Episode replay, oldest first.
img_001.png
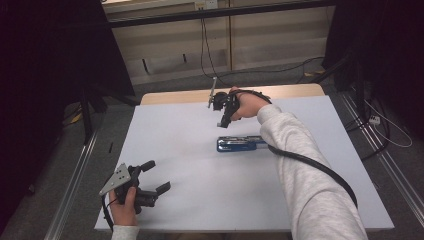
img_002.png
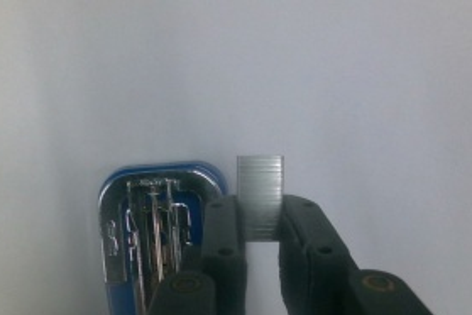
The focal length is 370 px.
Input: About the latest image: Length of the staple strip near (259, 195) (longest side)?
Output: Around 1.0 in long.
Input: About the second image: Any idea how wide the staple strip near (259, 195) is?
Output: Maybe 0.5 in.
